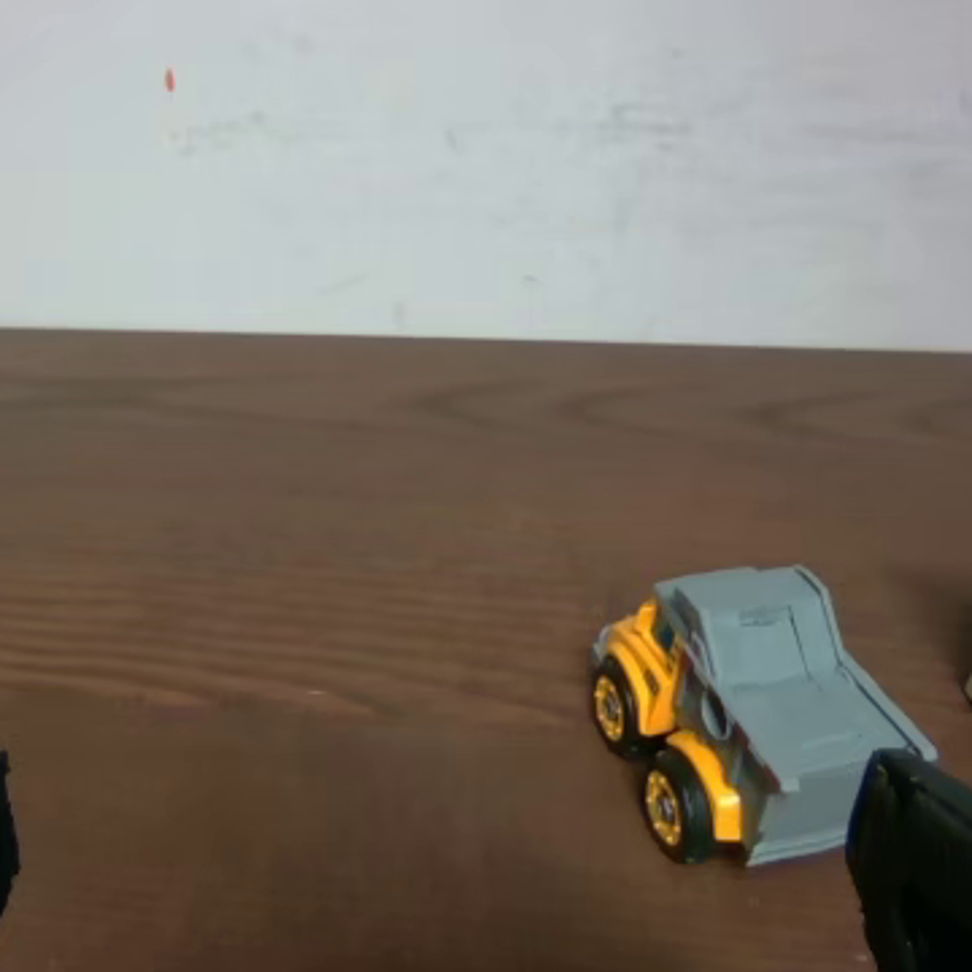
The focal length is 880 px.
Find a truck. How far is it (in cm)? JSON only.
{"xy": [751, 719], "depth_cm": 24.1}
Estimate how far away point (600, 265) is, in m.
0.58
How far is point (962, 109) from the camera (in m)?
0.51
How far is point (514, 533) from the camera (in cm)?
42.2
